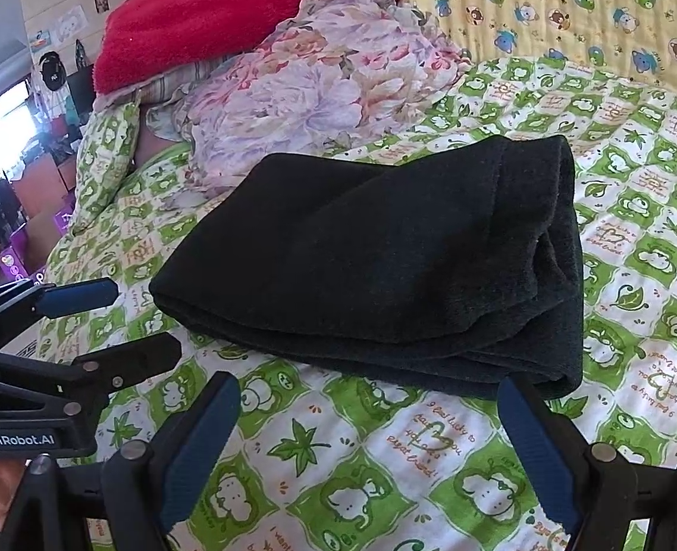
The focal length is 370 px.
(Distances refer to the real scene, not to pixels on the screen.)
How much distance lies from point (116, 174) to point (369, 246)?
18.33 inches

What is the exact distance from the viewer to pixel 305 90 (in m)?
0.42

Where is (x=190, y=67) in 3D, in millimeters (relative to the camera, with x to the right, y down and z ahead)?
(-229, -310, 455)

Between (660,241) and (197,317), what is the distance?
1.045 feet

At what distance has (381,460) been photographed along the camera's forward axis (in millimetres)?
148

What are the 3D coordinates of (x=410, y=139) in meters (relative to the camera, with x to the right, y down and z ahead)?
(0.079, -0.153, 0.387)

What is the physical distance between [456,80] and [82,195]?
570mm

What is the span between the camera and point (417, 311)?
156 mm

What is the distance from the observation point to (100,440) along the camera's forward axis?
7.01 inches

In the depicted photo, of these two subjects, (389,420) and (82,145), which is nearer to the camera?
(389,420)

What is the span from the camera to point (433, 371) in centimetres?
16.2

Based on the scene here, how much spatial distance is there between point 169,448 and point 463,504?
0.12 metres

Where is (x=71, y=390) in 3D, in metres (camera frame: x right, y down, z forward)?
(-0.099, 0.042, 0.103)

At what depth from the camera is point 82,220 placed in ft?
1.47

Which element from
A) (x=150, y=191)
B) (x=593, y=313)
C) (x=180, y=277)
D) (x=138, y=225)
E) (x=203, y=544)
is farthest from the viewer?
(x=150, y=191)

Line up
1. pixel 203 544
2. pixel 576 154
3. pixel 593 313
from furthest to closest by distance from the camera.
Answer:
pixel 576 154, pixel 593 313, pixel 203 544

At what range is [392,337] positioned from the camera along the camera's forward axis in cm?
15.9

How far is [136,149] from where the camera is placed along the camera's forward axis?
50.0cm

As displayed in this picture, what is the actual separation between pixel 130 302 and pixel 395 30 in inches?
18.67

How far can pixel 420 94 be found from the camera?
43.5 cm

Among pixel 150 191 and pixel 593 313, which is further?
pixel 150 191

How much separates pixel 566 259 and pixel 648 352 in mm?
82

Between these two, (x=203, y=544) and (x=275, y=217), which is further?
(x=275, y=217)
